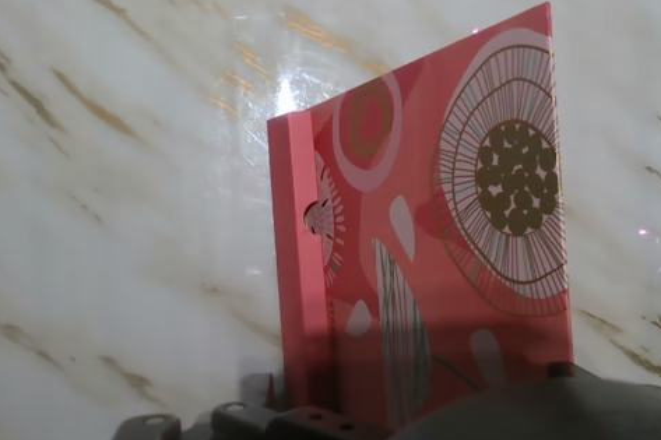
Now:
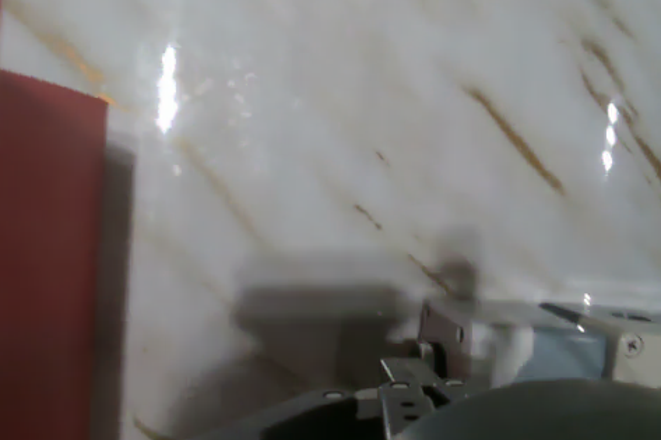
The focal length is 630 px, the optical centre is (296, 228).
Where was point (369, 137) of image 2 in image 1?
[649, 102]
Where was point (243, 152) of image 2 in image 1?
hidden
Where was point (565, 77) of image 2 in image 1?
out of view
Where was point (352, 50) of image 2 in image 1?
[623, 30]
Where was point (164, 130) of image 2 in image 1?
hidden
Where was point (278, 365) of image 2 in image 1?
[595, 312]
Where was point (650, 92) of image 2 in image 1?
out of view
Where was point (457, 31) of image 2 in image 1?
out of view
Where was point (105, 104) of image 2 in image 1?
hidden
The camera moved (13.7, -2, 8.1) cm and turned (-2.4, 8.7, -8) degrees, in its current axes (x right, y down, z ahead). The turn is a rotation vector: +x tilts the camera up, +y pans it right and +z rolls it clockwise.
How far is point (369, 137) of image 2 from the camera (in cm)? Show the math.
Match in image 1: (649, 102)
Lens distortion: small
Corrected for the turn = (649, 102) rotated by (2.4, -8.7, 8) degrees = (549, 125)
Parallax in x = 549 - 369 = 180 px
Pixels from centre = 549 - 296 = 253 px
Depth = (focal length × move right - pixels from centre × move ahead) / parallax = (630 × 13.7 - 253 × 8.1) / 180 = (8631 - 2049.3) / 180 = 6581.7 / 180 = 36.6 cm
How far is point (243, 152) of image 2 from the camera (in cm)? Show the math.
Match in image 1: hidden, so can't triangulate
Depth by eye ≈ 36.2 cm
